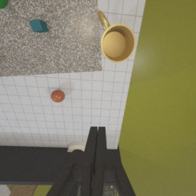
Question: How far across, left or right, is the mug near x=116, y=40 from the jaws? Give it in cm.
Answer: I'd say 3.8cm right.

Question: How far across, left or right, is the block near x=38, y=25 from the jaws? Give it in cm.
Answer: I'd say 13.6cm left.

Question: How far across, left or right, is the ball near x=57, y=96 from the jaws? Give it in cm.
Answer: I'd say 12.8cm left.

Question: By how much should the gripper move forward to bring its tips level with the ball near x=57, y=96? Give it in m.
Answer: 0.162m ahead.

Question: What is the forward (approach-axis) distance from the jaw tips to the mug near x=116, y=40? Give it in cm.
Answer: 20.2cm in the pointing direction.

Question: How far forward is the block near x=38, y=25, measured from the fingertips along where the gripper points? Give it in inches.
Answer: The block near x=38, y=25 is 6.7in ahead.

